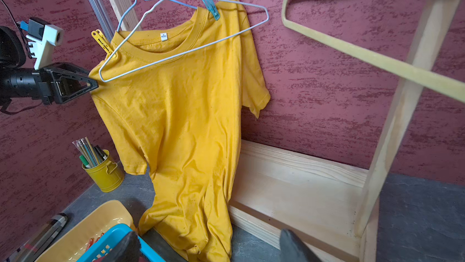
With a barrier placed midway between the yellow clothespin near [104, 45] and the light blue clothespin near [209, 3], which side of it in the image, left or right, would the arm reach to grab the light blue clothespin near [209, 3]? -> right
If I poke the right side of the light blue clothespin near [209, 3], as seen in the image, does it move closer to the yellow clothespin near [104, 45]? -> yes
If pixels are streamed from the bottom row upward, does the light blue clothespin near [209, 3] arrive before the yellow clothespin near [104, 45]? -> no
